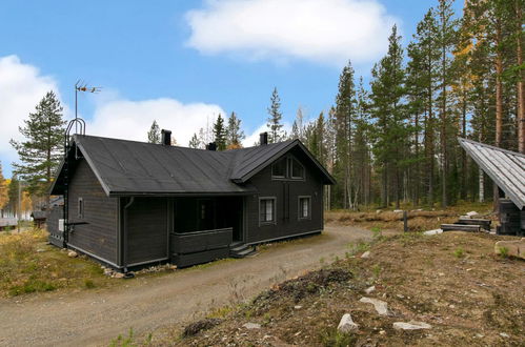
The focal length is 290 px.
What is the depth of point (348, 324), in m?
3.848
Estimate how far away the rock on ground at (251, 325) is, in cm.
451.6
